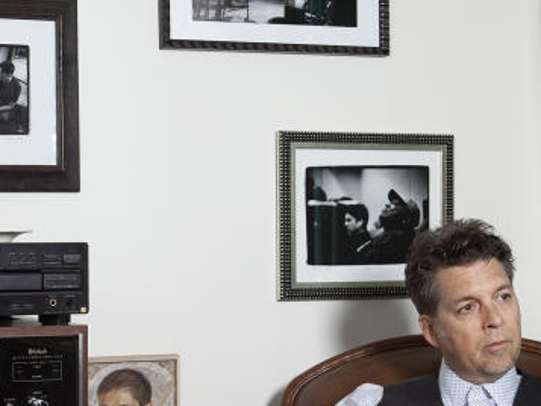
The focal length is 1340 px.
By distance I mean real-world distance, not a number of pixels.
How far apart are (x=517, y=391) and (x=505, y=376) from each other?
4cm

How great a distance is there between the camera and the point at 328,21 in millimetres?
3078

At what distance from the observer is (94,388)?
9.17 ft

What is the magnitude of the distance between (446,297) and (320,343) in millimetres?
553

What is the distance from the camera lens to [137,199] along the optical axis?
2.87 meters

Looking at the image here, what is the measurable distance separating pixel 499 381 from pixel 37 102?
1.08m

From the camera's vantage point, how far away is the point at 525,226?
3314 mm

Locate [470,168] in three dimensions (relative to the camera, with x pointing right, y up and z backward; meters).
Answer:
(0.47, 0.08, -3.25)

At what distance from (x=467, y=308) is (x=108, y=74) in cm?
91

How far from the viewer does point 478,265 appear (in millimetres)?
2567

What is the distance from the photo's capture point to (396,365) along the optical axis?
283cm

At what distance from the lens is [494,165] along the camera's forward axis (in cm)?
328

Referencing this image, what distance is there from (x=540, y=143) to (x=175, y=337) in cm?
106

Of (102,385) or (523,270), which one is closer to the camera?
(102,385)

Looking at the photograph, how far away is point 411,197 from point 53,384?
129 cm

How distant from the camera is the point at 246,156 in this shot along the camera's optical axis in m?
2.99

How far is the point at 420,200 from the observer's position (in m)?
3.17

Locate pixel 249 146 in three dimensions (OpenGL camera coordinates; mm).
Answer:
(-48, 125, -2992)

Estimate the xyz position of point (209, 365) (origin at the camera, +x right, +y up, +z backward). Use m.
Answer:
(-0.13, -0.36, -2.94)
